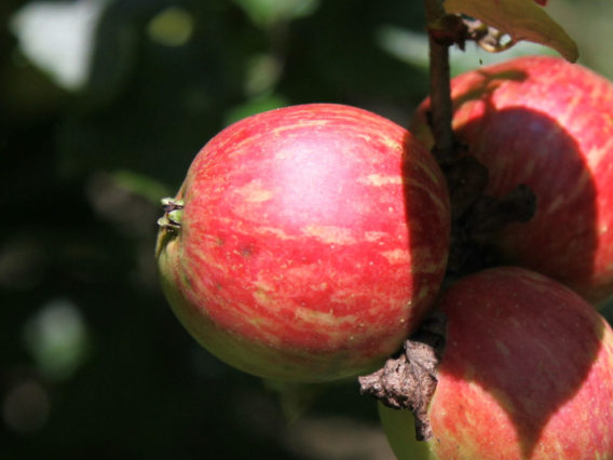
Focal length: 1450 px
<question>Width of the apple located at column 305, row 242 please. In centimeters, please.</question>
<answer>7.0 centimeters</answer>
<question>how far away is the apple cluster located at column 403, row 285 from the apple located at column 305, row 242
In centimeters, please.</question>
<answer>2.7 centimeters</answer>
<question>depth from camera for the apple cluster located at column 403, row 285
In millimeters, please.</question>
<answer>344 millimeters</answer>
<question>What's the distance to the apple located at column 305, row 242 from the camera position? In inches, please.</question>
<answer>13.1 inches</answer>
